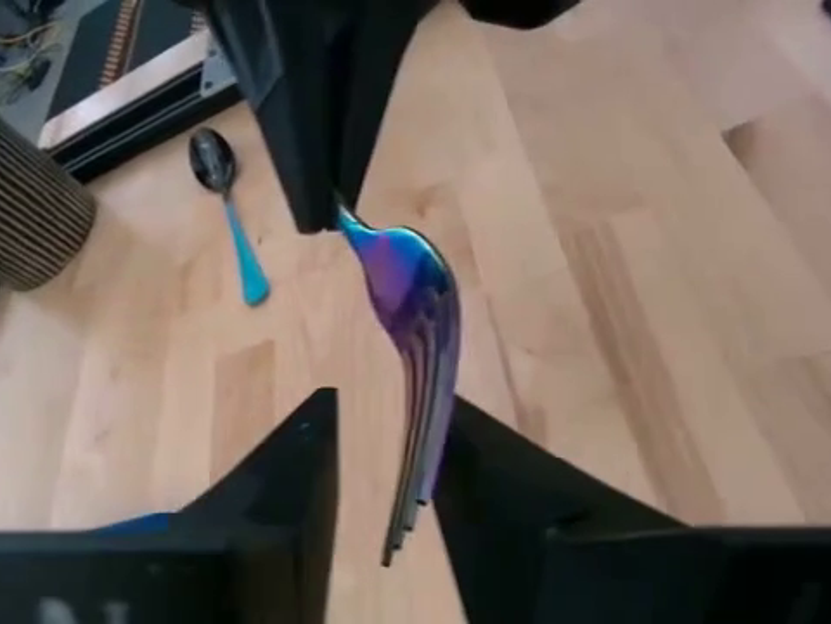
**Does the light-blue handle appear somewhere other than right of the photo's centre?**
yes

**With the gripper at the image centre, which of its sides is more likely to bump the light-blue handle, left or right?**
left

